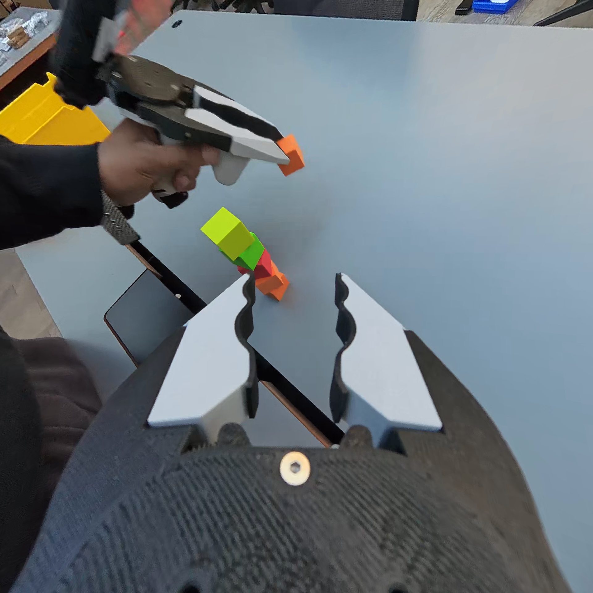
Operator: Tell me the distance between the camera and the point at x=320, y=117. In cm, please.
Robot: 40.0 centimetres
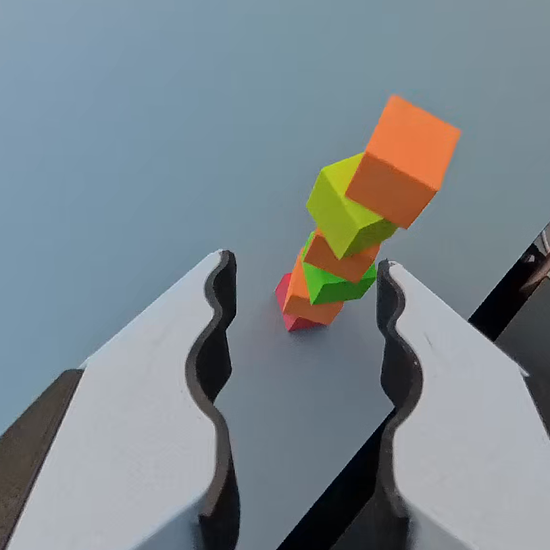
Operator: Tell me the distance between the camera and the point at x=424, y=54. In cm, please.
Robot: 39.7 centimetres
